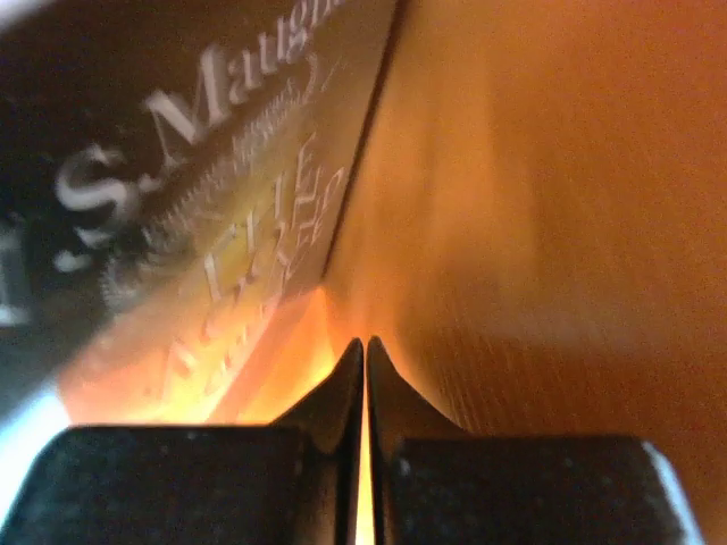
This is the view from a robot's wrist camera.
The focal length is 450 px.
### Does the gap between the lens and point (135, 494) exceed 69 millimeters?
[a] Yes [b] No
b

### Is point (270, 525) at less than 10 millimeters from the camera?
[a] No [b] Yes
a

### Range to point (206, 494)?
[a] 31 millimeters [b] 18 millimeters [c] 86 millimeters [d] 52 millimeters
a

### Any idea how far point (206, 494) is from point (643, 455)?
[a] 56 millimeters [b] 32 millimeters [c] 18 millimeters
b

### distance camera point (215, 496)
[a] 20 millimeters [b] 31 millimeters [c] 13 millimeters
b

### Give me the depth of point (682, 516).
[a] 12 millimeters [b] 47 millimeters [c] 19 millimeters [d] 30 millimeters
d

